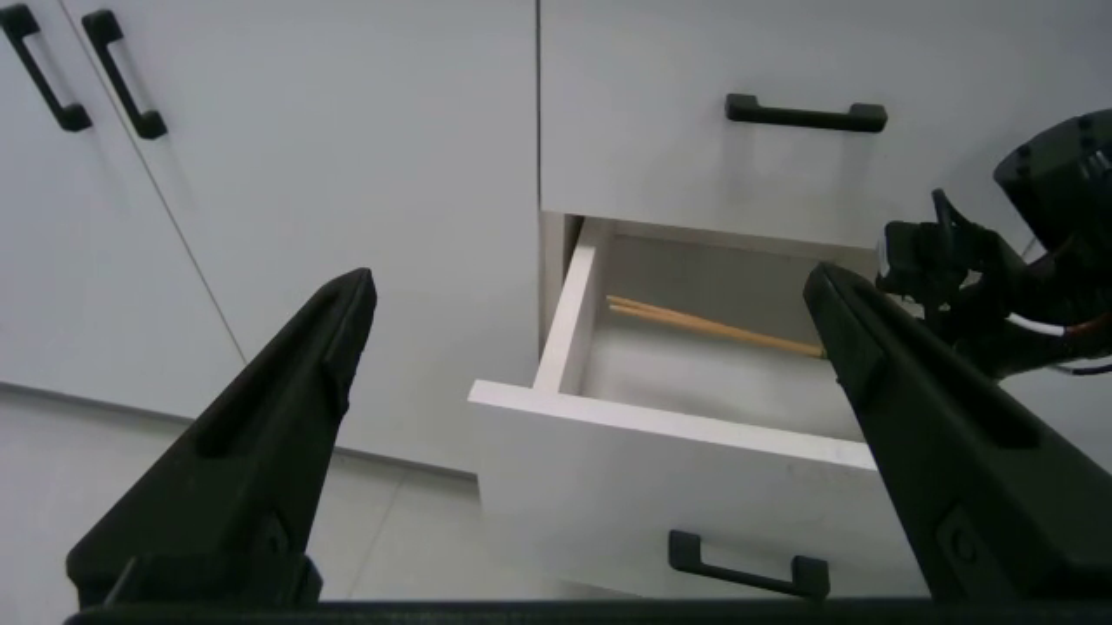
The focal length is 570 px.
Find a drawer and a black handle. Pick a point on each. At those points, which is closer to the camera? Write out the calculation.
Drawer: at (681, 431), depth ~ 32.3 cm
Black handle: at (866, 118), depth ~ 36.9 cm
Comparison: 32.3 < 36.9
Closer to the camera: drawer
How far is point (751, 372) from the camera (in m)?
0.58
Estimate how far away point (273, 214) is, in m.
0.54
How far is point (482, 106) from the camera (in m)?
0.43
